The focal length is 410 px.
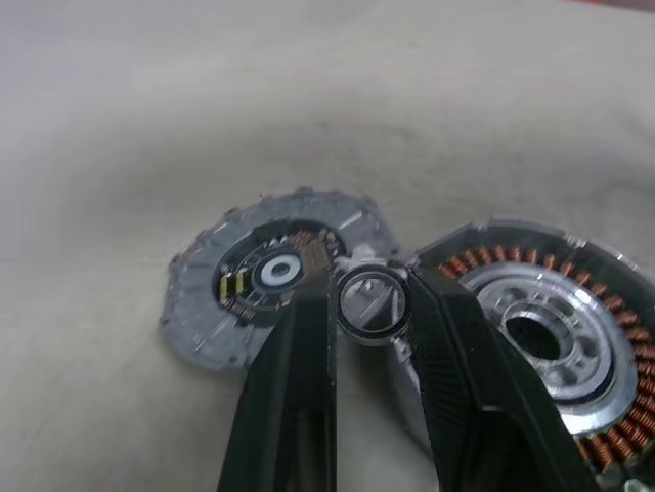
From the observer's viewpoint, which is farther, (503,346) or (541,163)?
(541,163)

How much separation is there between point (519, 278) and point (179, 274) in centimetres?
12.4

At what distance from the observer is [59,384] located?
0.450ft

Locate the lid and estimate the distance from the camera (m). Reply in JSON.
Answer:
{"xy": [271, 282], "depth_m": 0.147}

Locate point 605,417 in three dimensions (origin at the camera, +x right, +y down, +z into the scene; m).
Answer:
(0.078, 0.048, 0.112)

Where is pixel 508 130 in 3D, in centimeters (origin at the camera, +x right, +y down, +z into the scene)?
(11.3, -7.4, 25.1)

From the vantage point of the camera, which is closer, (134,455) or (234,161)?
(134,455)

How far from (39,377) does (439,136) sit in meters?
0.228

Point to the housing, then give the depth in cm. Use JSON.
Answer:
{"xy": [542, 339], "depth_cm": 12.8}

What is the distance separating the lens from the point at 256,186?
0.205 meters

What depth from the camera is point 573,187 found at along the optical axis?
0.217 metres

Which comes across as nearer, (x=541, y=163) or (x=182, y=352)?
(x=182, y=352)

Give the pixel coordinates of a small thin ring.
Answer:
[370, 303]

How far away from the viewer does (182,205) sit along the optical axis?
0.641ft

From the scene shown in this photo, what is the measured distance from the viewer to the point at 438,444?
7.3 centimetres

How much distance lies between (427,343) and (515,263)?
0.250ft

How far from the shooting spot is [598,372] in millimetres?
119

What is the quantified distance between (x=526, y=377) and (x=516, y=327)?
0.074 metres

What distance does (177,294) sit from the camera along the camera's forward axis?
0.484 feet

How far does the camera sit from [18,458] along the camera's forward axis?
12.2 cm
